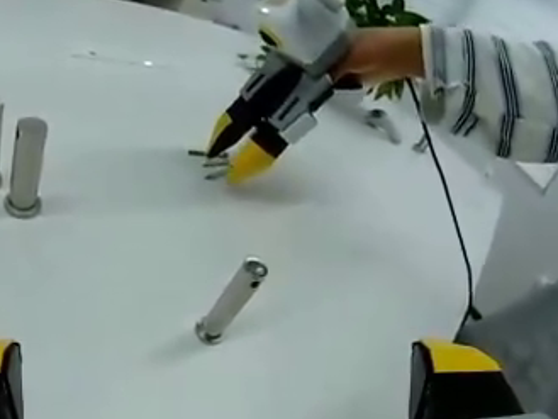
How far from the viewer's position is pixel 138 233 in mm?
238

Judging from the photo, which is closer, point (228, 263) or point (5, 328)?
point (5, 328)

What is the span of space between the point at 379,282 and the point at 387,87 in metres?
0.81

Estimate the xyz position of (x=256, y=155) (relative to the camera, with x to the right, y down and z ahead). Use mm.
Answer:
(-20, -49, 325)

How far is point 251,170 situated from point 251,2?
11.681ft

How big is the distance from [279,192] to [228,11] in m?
3.74

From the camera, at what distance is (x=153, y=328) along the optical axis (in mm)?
188

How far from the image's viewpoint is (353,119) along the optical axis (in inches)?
36.98

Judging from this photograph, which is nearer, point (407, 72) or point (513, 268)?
point (407, 72)

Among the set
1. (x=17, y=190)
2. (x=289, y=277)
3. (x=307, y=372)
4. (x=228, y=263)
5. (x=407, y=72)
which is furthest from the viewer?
(x=407, y=72)

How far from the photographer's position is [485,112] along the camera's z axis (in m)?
0.29

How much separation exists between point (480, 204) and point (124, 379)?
1176 mm

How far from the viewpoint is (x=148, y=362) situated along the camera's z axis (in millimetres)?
170

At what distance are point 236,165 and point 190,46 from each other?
55.3cm

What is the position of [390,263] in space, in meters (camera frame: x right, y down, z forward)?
(0.131, 0.062, 0.400)

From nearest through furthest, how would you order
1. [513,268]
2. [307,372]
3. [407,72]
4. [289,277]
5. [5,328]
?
[5,328] → [307,372] → [289,277] → [407,72] → [513,268]

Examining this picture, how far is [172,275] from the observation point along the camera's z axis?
8.88 inches

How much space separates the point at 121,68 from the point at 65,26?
0.20 m

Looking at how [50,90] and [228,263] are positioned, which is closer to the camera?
[228,263]

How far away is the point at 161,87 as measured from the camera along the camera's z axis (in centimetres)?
46.6

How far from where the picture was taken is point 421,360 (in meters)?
0.10

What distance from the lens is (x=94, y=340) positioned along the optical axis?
0.16 meters

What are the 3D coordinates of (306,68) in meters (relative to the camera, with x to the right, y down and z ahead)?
(0.026, -0.119, 0.291)
